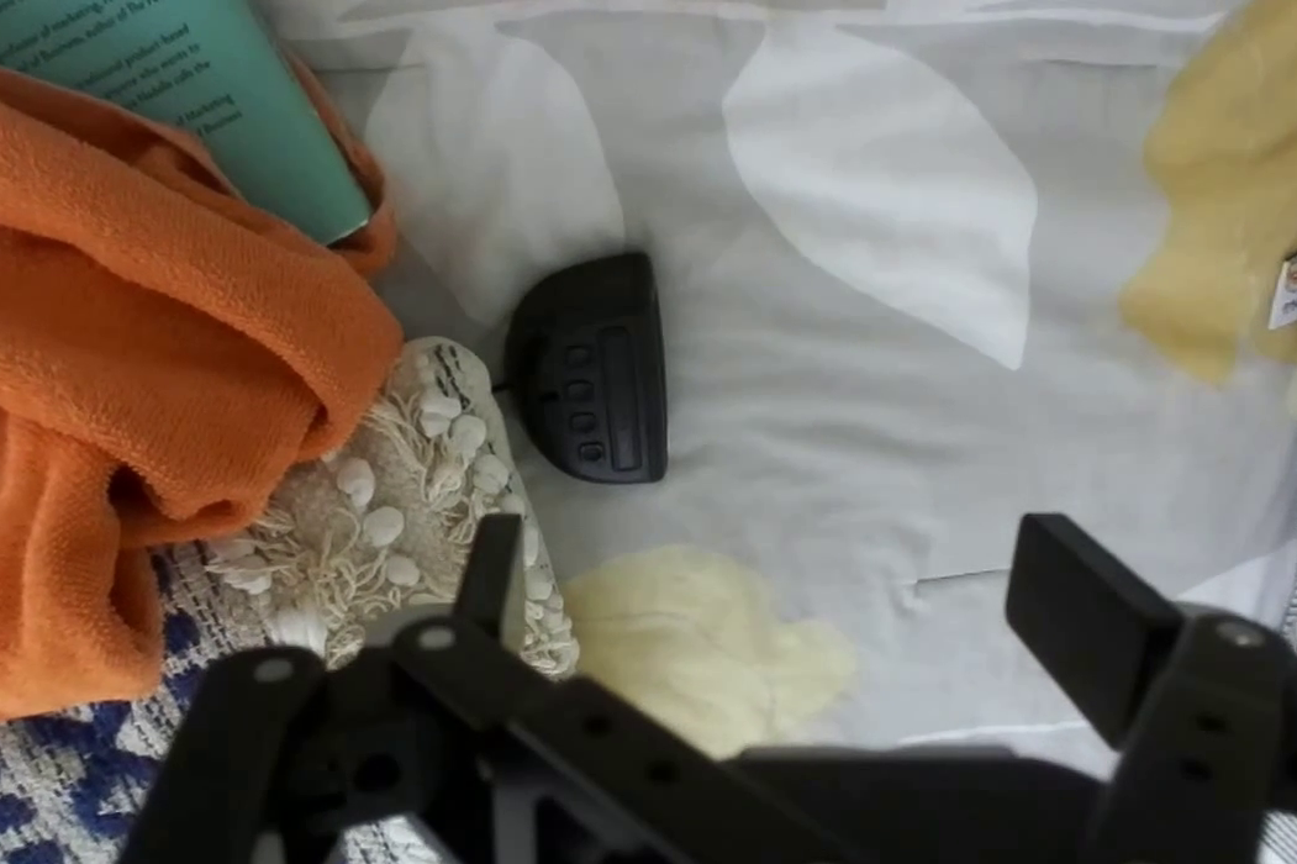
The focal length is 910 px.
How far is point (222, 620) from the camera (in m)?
0.320
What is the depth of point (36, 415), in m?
0.248
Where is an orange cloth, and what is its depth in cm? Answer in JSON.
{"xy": [87, 343], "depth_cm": 26.0}
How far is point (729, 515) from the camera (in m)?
0.455
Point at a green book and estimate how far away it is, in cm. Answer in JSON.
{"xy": [169, 57], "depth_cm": 28.3}
